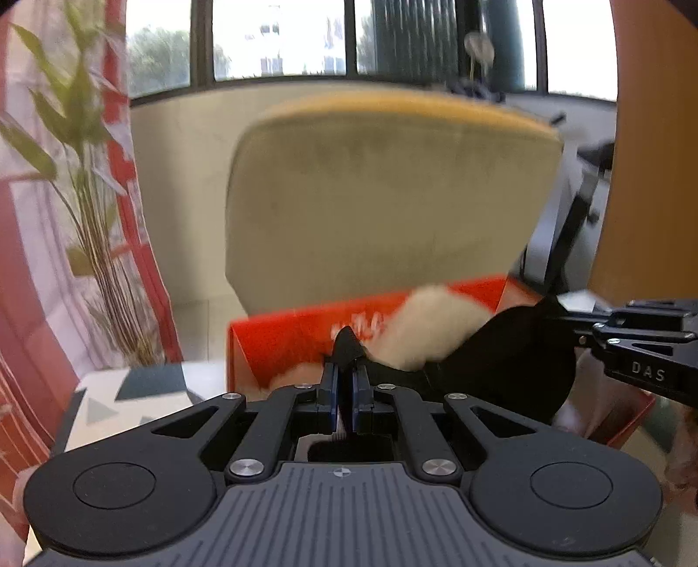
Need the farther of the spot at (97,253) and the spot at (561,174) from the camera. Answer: The spot at (561,174).
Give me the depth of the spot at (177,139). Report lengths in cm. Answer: 118.3 centimetres.
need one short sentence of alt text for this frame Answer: A black gripper in front of an open red-orange box with dark fabric in it.
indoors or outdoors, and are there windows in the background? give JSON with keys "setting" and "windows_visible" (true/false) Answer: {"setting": "indoors", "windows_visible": true}
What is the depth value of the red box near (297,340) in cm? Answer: 30.4 centimetres.
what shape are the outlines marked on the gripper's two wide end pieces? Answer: They're round, seen as ovals from this angle.
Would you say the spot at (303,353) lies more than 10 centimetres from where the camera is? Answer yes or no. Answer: Yes.
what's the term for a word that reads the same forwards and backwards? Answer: a palindrome
